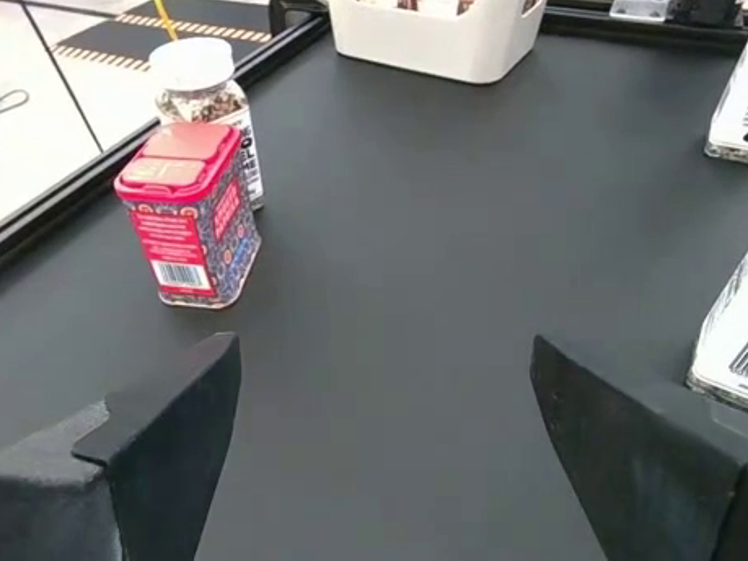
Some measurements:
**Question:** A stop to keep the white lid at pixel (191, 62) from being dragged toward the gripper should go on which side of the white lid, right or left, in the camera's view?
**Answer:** right

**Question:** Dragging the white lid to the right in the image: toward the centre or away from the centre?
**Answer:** toward the centre

